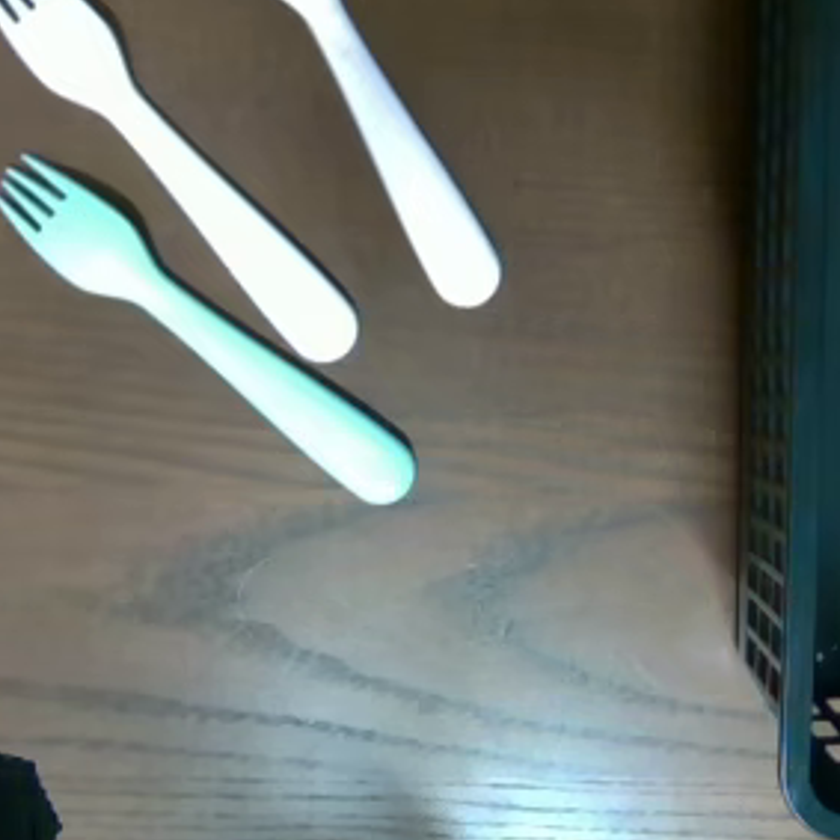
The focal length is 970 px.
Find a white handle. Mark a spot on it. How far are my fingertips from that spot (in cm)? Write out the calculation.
Where the fingertips would meet: at (464, 811), depth ≈ 9.5 cm
White handle: at (283, 280), depth ≈ 30.3 cm
Ahead = object depth − fingertip depth = 30.3 − 9.5 = 20.8 cm
Right of the fingertips ≈ -5.9 cm
Down from the fingertips ≈ -9.3 cm
Straight-line distance = √(ahead² + right² + down²) = √(20.8² + (-5.9)² + (-9.3)²) = 23.5 cm
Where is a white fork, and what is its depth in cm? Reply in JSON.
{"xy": [60, 37], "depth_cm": 29.2}
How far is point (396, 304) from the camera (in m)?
0.308
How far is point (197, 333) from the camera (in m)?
0.305
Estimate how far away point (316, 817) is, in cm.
32.5
